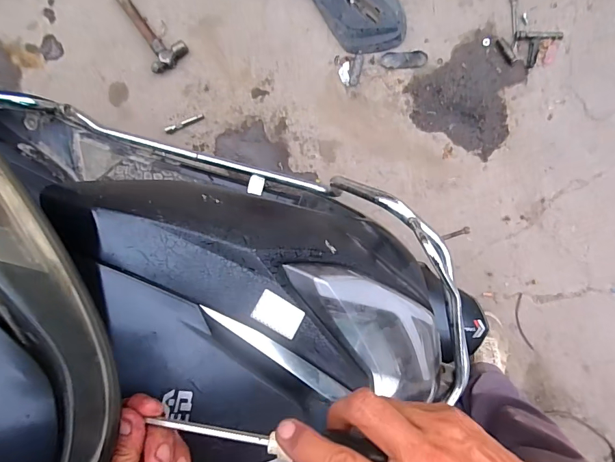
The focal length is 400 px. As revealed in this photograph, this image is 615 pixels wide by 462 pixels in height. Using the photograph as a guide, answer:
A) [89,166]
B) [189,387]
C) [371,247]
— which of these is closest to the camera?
[189,387]

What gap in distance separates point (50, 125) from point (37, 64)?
0.594 metres

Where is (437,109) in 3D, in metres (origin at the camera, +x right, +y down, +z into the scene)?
(0.368, -0.341, 1.098)

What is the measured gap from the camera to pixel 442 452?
23.0cm

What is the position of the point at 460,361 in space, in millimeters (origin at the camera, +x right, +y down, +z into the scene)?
(225, 191, 576)

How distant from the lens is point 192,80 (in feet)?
4.045

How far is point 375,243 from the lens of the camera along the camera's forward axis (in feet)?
1.884

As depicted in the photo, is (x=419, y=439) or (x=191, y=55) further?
(x=191, y=55)

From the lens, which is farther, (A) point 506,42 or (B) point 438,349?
(A) point 506,42

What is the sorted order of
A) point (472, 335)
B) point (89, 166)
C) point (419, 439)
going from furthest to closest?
point (89, 166)
point (472, 335)
point (419, 439)

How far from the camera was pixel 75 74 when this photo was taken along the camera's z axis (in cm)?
130.4

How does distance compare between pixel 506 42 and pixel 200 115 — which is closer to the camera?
pixel 506 42

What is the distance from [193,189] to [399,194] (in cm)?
81.2

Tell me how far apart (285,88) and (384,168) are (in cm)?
36.9

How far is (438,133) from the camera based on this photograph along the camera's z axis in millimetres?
1103

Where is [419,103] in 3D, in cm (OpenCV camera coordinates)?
(31.6, -35.9, 110.3)

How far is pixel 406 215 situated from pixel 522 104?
28.62 inches

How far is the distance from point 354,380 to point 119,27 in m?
1.283

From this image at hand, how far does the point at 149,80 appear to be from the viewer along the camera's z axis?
49.51 inches

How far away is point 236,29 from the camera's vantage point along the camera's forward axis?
3.928 feet

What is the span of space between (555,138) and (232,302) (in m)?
1.037

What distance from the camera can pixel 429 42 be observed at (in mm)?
1087

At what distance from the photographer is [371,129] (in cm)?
114.0
